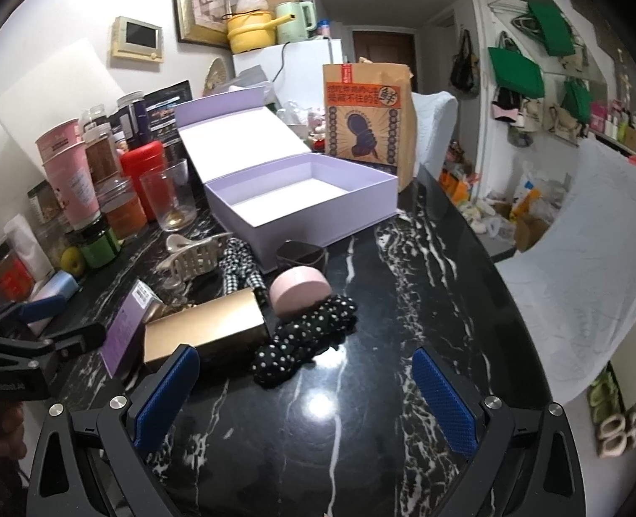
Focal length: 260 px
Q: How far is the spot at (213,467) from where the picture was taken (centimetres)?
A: 11.9 centimetres
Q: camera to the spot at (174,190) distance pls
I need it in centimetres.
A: 35.6 centimetres
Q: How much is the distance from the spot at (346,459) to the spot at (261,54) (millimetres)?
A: 1351 millimetres
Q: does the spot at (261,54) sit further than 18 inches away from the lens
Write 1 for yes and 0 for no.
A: 1
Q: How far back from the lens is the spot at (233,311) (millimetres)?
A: 186 millimetres
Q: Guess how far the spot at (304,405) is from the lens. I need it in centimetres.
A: 16.0 centimetres
